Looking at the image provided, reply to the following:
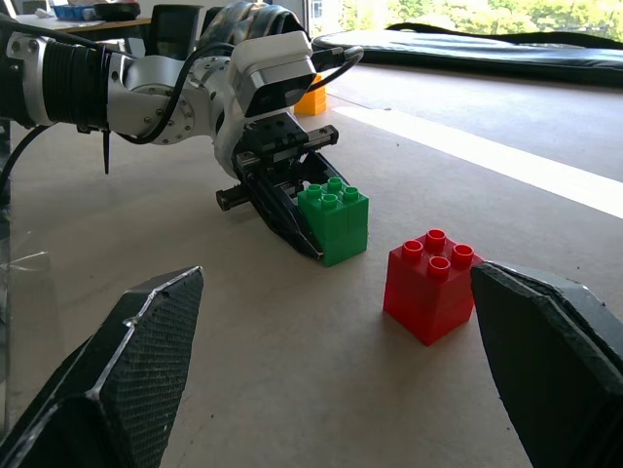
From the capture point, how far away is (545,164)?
0.33 metres

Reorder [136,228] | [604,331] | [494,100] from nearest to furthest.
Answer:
[604,331]
[136,228]
[494,100]

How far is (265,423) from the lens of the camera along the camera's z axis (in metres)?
0.15

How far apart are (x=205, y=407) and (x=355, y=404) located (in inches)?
2.34

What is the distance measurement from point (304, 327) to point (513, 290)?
0.396 ft

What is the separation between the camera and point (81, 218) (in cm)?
28.3

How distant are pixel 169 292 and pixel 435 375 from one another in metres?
0.12

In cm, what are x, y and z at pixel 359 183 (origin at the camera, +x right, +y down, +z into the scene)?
(4.4, -4.1, 31.4)

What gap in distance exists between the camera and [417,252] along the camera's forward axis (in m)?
0.17

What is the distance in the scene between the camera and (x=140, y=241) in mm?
255

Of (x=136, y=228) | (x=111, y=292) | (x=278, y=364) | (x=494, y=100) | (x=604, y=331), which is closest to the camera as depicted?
(x=604, y=331)

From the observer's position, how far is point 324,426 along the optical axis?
0.474ft

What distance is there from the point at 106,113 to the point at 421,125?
0.31 m

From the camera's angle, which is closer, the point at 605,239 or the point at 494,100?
the point at 605,239

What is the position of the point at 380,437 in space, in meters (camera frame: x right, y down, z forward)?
(0.027, 0.073, 0.139)

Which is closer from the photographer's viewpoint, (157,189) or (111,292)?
(111,292)

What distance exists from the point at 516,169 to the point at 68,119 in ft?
1.16

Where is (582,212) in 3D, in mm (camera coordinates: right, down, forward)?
(191, -16, 264)

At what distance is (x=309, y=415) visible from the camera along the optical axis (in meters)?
0.15

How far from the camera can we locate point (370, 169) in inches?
13.13

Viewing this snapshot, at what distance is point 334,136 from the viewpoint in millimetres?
277

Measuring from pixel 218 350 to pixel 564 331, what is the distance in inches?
5.68

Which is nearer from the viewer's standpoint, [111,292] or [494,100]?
[111,292]
